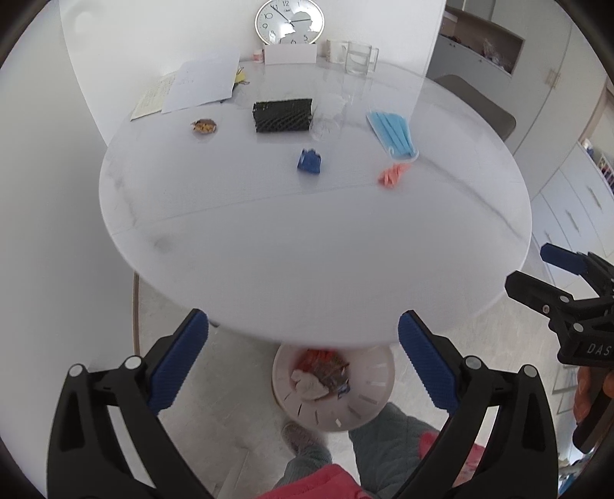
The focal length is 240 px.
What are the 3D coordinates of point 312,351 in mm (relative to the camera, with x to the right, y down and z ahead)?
(28, 295, 645)

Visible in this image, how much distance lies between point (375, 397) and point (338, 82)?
859mm

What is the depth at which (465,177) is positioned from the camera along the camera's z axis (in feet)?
1.32

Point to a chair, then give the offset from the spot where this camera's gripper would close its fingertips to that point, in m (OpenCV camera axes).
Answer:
(476, 103), offset (0.728, -0.649, 0.511)

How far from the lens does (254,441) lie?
73.1 cm

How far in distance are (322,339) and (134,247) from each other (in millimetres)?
296

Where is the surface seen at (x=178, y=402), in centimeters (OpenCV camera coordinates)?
(-54.7, 67.1, 77.6)

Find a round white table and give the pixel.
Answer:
(268, 245)

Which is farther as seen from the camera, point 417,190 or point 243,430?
point 243,430

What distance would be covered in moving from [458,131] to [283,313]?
68.0 centimetres

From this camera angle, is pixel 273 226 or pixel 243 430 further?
pixel 243 430

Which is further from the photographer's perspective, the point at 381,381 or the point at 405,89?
the point at 405,89

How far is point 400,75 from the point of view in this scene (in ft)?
2.34

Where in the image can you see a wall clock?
(290,21)

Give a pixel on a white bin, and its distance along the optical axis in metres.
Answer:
[368,388], 0.492 metres

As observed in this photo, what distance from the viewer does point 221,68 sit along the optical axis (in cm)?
54.0

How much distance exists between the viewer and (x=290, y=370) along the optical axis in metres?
0.60

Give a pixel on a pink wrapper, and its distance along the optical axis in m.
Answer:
(393, 175), 0.357 m

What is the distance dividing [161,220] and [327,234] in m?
0.25

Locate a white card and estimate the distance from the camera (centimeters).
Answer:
(291, 54), 64.3 centimeters

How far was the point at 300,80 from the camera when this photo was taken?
58.2 centimetres

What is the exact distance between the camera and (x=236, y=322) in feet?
0.83

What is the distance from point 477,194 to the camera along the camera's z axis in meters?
0.38
